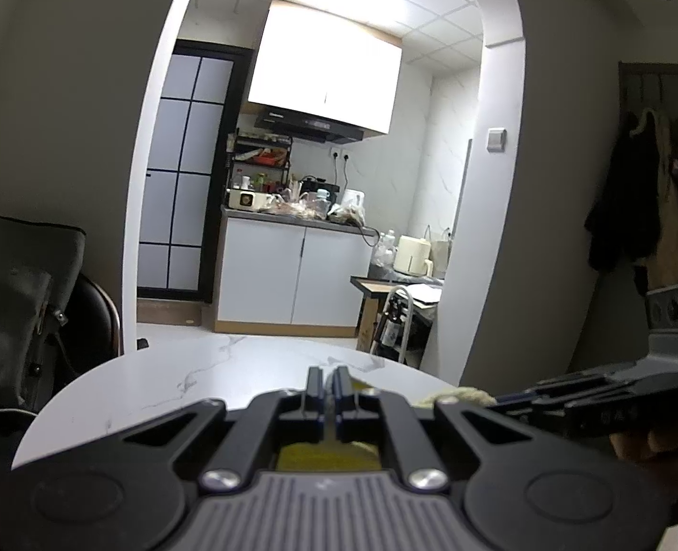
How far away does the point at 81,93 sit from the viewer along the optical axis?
57.7cm

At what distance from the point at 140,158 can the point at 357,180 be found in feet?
6.838

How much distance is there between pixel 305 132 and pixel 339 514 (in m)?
2.485

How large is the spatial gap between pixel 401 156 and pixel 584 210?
1735 mm

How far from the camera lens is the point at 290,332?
229.9cm

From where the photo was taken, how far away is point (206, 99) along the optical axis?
218.0 cm

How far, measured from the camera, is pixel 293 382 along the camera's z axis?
0.448m

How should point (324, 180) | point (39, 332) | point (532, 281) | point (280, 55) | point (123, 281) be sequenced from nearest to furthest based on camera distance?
point (39, 332)
point (123, 281)
point (532, 281)
point (280, 55)
point (324, 180)

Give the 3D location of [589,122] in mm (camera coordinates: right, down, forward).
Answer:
(1179, -728, 1223)

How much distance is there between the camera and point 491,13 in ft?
3.554

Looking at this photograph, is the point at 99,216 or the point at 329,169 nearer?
the point at 99,216

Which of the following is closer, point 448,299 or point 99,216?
point 99,216

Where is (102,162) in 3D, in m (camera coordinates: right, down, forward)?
(-0.542, -0.270, 0.649)

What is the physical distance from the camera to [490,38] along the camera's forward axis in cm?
113.6

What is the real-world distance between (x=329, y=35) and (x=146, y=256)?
2.031 m

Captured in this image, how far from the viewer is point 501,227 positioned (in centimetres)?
115.4

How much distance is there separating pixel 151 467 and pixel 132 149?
828 millimetres

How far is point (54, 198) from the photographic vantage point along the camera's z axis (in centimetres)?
61.3

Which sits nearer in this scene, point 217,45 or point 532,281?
point 532,281

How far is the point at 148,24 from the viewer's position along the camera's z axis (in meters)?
0.590

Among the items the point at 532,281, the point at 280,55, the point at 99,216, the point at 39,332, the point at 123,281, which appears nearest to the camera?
the point at 39,332

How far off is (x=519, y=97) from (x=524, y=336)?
3.174 feet

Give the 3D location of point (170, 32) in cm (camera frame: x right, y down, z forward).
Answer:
(-44.7, -67.2, 70.8)
